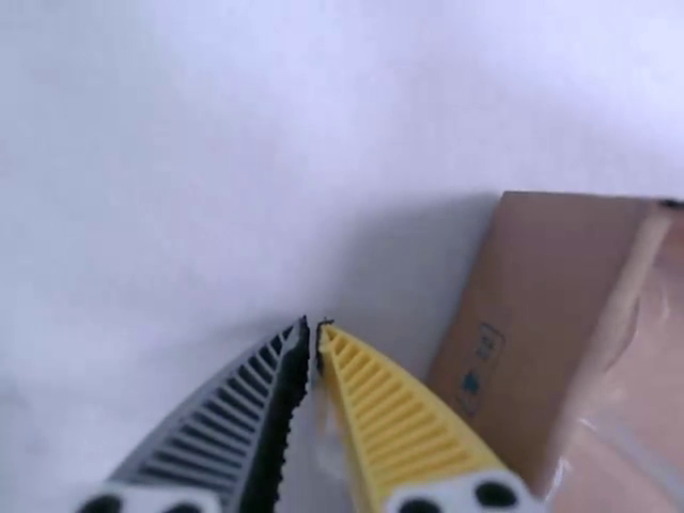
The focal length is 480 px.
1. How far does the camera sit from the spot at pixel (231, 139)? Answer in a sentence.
The estimated depth of the spot at pixel (231, 139) from the camera is 12.4 centimeters.
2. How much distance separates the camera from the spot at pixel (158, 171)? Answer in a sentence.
From the lens, the spot at pixel (158, 171) is about 12.2 centimeters away.
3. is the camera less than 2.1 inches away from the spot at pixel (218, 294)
No
